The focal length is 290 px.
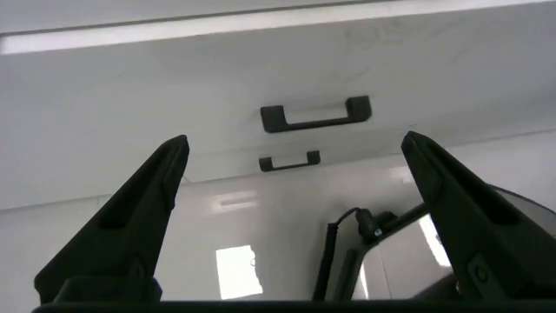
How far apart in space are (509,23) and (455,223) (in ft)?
0.60

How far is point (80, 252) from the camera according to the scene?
7.3cm

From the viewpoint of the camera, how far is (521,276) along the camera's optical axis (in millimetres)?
69

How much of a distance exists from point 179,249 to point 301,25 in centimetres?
55.9

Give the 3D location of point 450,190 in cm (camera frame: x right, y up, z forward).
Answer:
(5.9, -1.1, 9.7)

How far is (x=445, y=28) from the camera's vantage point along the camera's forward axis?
187 mm

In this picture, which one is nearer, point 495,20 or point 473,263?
point 473,263

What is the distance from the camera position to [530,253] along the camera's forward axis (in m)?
0.07

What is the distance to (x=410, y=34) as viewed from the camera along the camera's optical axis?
7.32 inches

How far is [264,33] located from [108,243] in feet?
0.43

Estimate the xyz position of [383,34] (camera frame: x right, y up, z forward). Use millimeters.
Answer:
(68, 80, 181)

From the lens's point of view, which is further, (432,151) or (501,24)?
(501,24)

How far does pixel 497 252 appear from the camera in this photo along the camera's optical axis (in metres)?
0.08

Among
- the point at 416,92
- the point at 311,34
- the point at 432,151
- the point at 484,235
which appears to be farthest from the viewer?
the point at 416,92

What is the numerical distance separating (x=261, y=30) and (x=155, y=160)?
9.4 cm

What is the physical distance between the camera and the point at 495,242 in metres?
0.08

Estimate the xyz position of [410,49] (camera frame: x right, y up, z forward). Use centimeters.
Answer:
(9.5, 7.9, 20.3)

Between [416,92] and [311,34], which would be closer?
[311,34]

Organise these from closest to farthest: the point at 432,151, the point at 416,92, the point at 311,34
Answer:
the point at 432,151, the point at 311,34, the point at 416,92

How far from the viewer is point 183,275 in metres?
0.60

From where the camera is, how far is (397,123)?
0.36m

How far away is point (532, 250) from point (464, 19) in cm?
16.6

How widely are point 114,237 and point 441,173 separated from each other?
0.11 m
